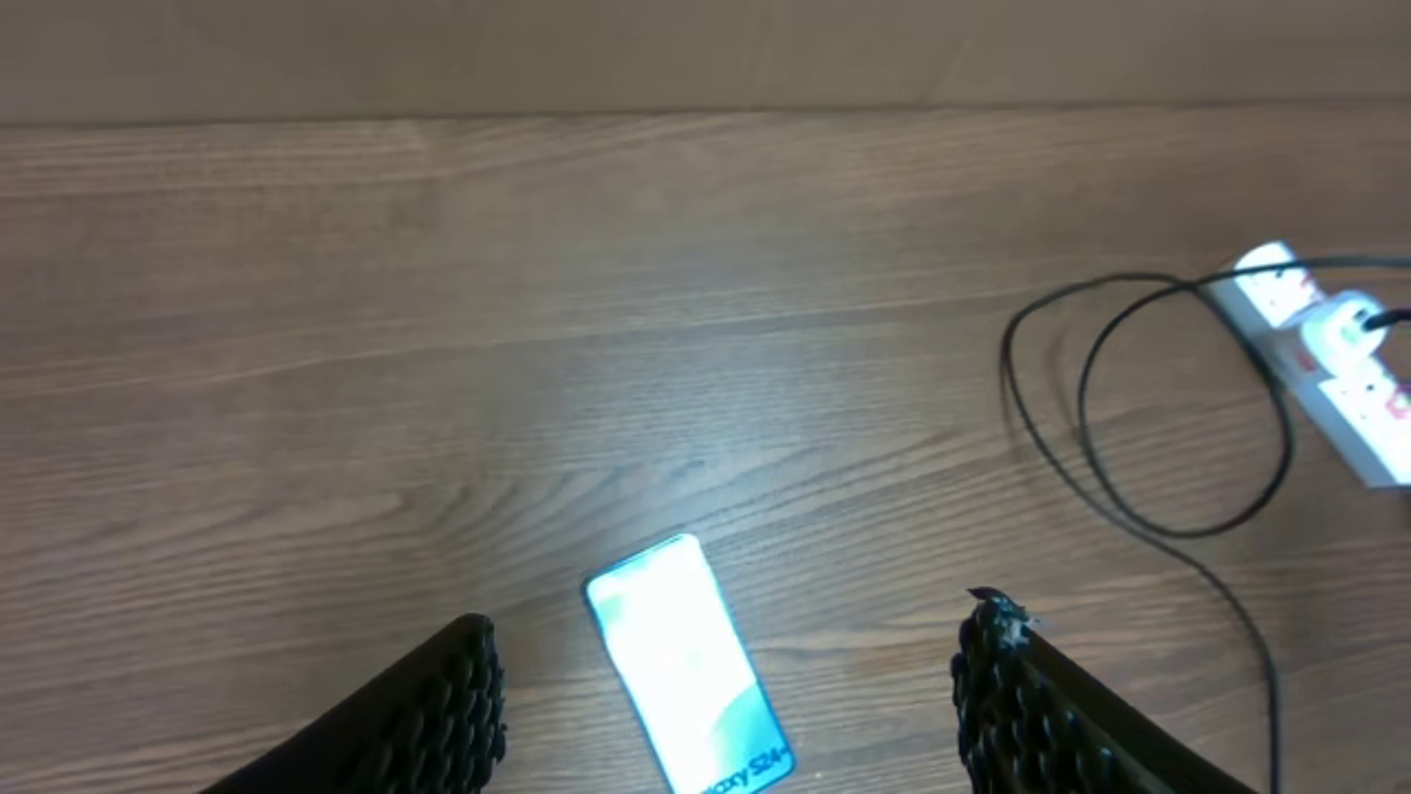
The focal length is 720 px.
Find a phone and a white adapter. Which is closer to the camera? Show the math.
Phone: at (677, 653), depth ≈ 43.7 cm
White adapter: at (1301, 323), depth ≈ 52.4 cm
Depths: 43.7 < 52.4
Closer: phone
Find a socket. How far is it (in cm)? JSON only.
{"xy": [1354, 404], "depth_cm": 54.1}
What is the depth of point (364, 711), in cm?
6.4
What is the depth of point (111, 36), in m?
0.397
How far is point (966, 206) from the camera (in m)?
0.551
